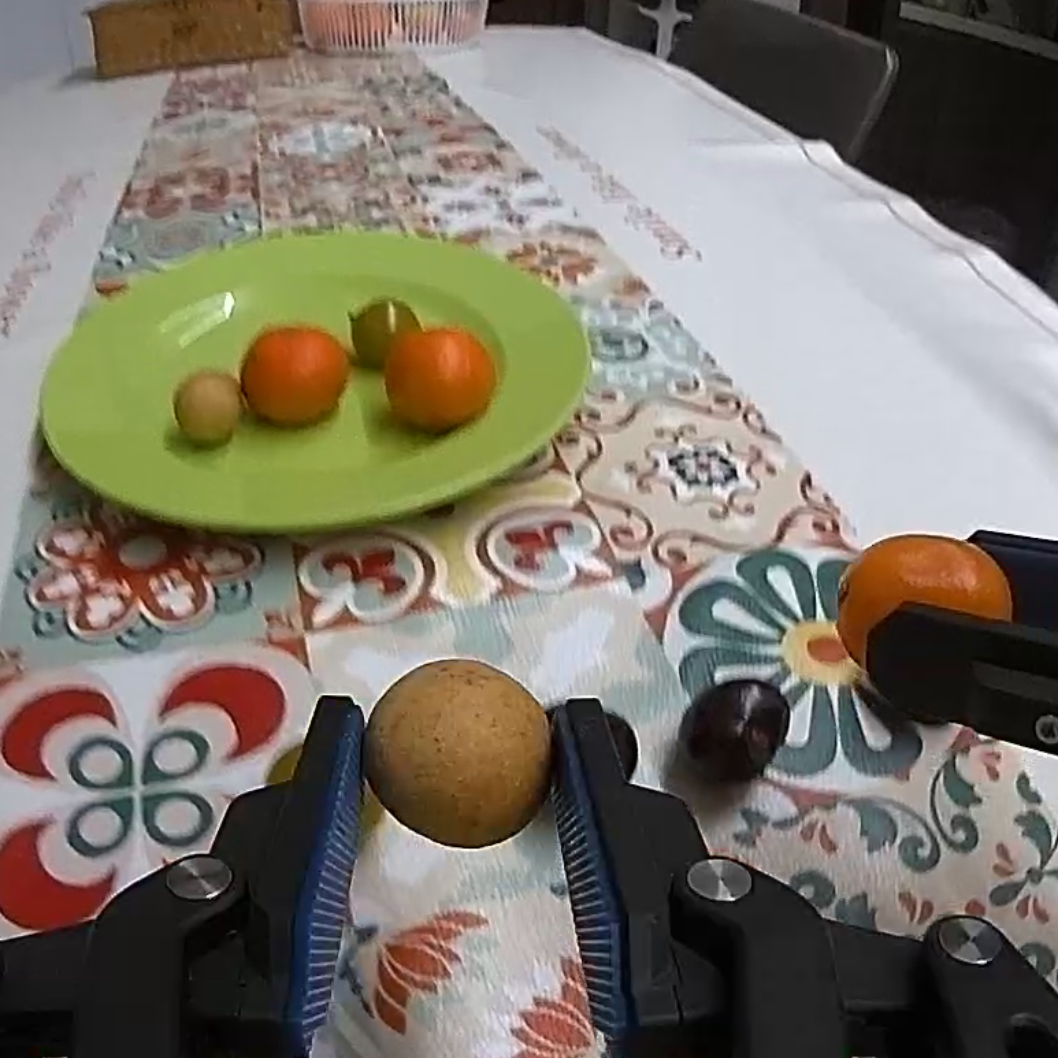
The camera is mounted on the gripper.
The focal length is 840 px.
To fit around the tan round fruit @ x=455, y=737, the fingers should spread 2.6 cm.
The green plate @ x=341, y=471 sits 28.5 cm from the camera.
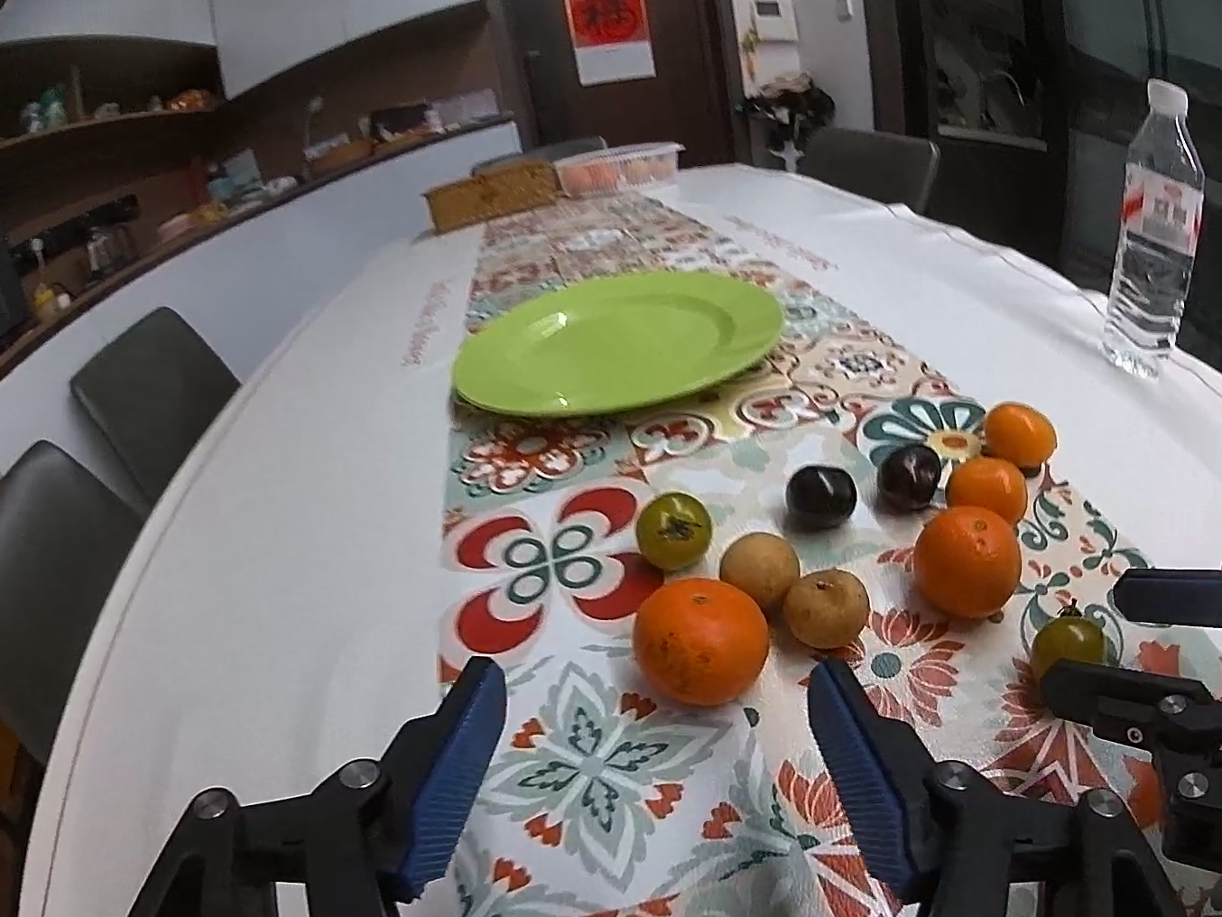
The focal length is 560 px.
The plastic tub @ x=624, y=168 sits 91.5 cm from the camera.
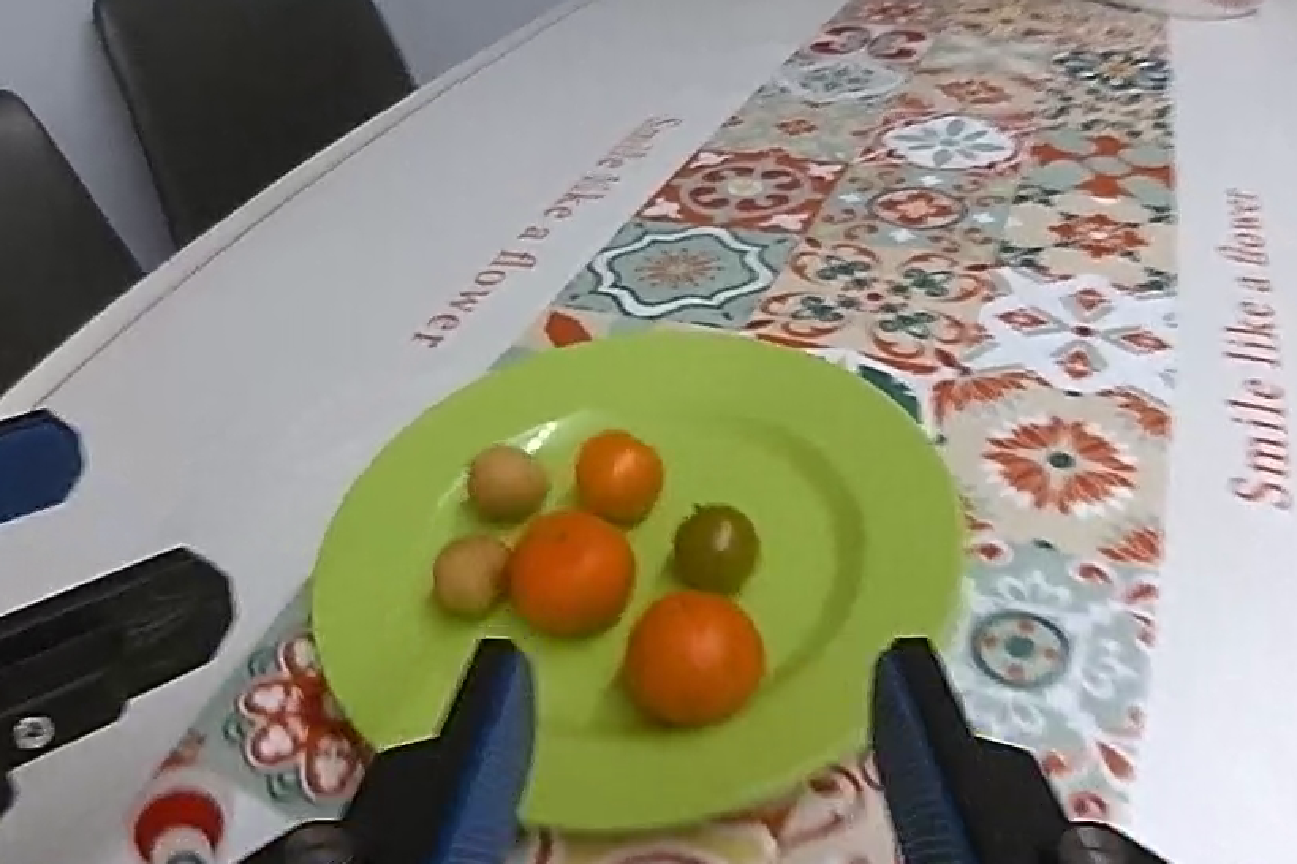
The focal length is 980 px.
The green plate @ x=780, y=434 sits 36.3 cm from the camera.
